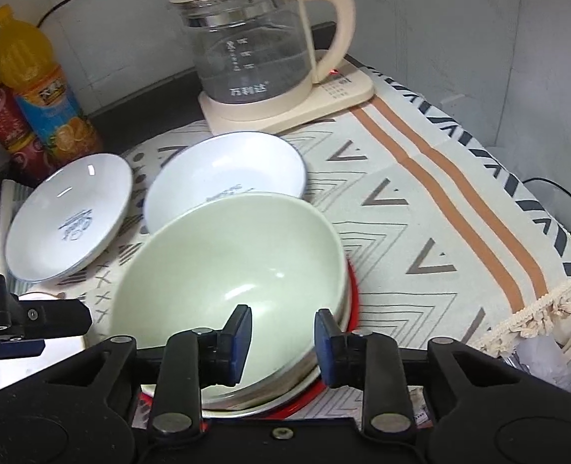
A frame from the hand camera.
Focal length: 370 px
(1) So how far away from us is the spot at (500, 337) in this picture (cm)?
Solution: It's roughly 26.6 cm from the lens.
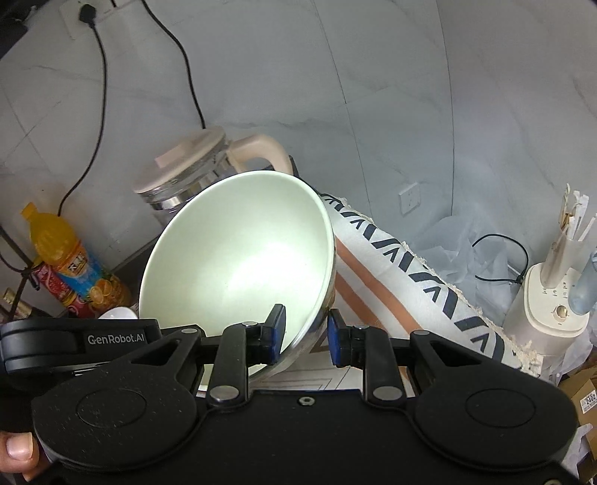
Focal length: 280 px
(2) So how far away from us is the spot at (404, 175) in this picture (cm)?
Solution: It's roughly 75.0 cm from the lens.
